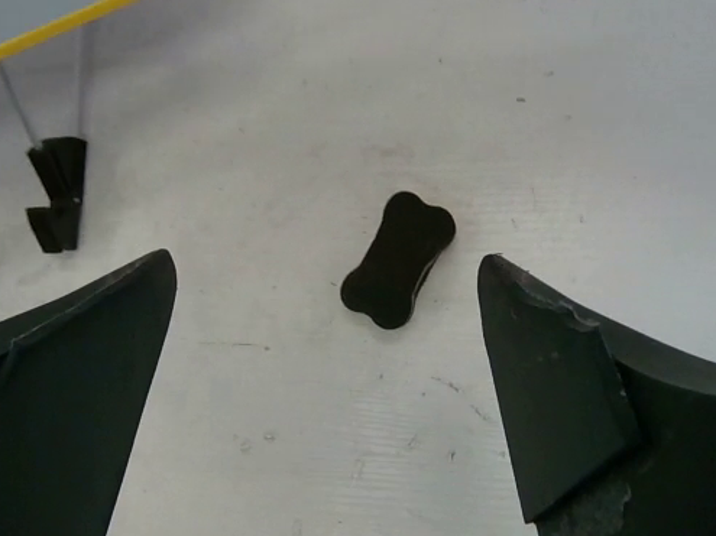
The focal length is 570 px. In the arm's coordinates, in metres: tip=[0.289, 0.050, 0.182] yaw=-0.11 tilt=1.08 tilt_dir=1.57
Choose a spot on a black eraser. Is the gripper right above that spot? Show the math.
Black eraser: pixel (399, 259)
Where the gripper would land: (394, 286)
Gap right in the picture ~ 0.002 m
Gap up in the picture ~ 0.014 m
Picture right, in the arm's axes = (cos(yaw), sin(yaw)) = (cos(-0.11), sin(-0.11)) = (0.994, -0.110)
Picture up, in the arm's axes = (-sin(yaw), cos(yaw)) = (0.110, 0.994)
Move = gap right * picture right + gap up * picture up = 0.002 * (0.994, -0.110) + 0.014 * (0.110, 0.994) = (0.004, 0.014) m
Goal = tip + move = (0.289, 0.050) + (0.004, 0.014) = (0.293, 0.064) m
Distance to move = sqrt(0.004**2 + 0.014**2) = 0.015 m
Lined up (within 0.02 m)? 0.015 < 0.02, so yes
